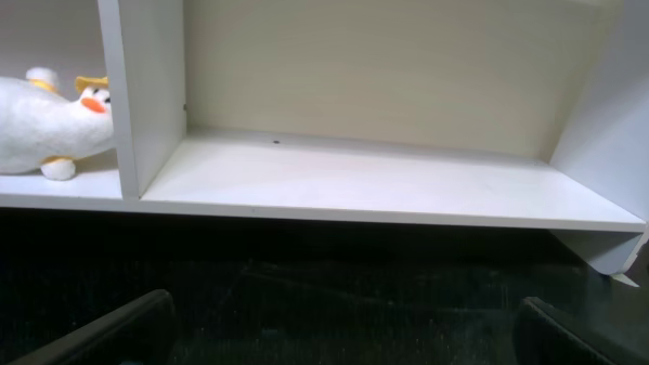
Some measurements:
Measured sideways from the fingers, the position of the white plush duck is 24.5 cm to the left.
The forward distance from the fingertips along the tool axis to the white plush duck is 20.5 cm.
